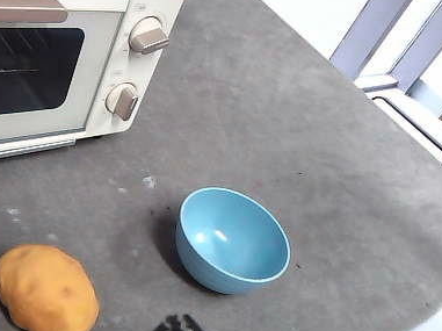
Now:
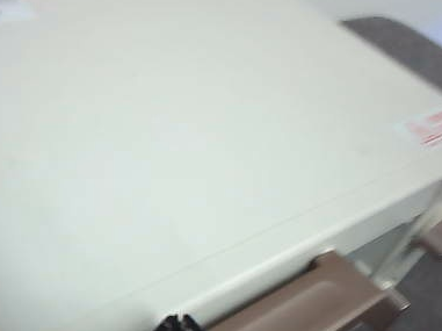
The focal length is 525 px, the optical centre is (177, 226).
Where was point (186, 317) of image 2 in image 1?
on the gripper
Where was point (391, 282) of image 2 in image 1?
[130, 85]
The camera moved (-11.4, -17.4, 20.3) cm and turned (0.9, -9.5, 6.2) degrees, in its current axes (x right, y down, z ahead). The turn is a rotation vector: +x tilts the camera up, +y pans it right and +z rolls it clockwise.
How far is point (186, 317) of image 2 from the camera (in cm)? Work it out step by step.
Same point in image 1: it moves with the camera, so can't triangulate
Estimated depth ≈ 12.9 cm
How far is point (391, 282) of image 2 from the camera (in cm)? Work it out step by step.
Same point in image 1: (130, 85)
Lens distortion: small
Without the rotation = (130, 85) rotated by (-0.9, 9.5, -6.2) degrees = (203, 95)
Parallax in x = 203 − 391 = -188 px
Pixels from centre = 203 − 177 = 26 px
Depth = (focal length × move right − pixels from centre × move ahead) / parallax = (525 × (-11.4) − 26 × 20.3) / (-188) = (-5985 − 527.8) / (-188) = -6512.8 / (-188) = 34.6 cm
